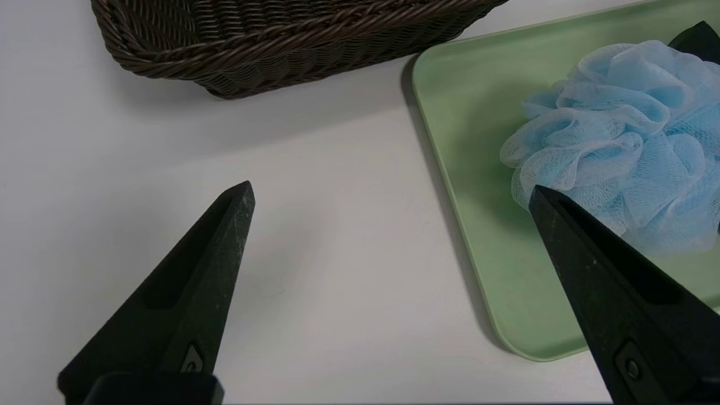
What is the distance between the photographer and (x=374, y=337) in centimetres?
27.4

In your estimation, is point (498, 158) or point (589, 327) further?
point (498, 158)

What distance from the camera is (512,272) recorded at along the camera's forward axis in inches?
11.27

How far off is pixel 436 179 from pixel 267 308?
0.549 feet

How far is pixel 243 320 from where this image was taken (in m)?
0.276

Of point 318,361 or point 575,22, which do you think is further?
point 575,22

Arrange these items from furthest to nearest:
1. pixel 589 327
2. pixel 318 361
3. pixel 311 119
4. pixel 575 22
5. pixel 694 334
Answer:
1. pixel 575 22
2. pixel 311 119
3. pixel 318 361
4. pixel 589 327
5. pixel 694 334

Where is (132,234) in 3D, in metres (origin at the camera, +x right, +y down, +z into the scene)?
(-0.179, 0.025, 0.292)

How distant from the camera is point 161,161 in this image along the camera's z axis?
309 mm

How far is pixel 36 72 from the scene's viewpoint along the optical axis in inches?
13.02

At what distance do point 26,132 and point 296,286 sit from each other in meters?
0.267

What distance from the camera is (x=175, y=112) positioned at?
322mm

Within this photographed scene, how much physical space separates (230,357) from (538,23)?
1.281 feet

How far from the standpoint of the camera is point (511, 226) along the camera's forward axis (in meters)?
0.296

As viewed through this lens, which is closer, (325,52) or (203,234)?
(203,234)

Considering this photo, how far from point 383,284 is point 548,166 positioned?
14.2 centimetres

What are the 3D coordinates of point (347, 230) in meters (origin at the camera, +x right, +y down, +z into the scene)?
(-0.010, 0.022, 0.296)

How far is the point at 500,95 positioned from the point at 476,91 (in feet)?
0.070

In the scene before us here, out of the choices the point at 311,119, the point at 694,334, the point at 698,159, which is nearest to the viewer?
the point at 694,334

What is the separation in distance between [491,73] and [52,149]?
15.12 inches

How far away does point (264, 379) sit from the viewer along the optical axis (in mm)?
265

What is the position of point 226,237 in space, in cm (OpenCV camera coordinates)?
(-3.5, 0.9, 9.7)

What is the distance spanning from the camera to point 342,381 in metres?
0.266
